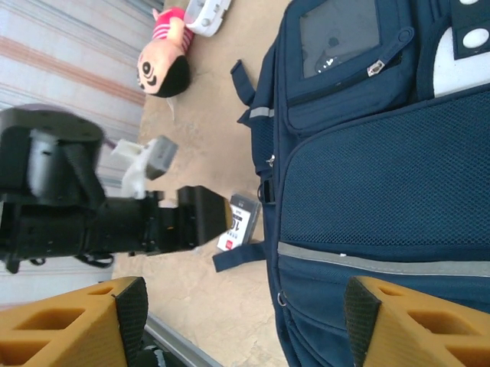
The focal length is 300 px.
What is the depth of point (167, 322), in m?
0.51
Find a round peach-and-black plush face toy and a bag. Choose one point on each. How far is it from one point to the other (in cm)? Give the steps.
Round peach-and-black plush face toy: at (164, 70), depth: about 53.0 cm
Bag: at (373, 166), depth: about 23.0 cm
Difference in the image plane: about 30.2 cm
Depth difference = 53.0 - 23.0 = 30.0 cm
Total distance = sqrt(difference in the image plane^2 + depth difference^2) = sqrt(30.2^2 + 30.0^2) = 42.6 cm
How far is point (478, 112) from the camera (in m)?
0.19
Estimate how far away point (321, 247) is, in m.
0.23
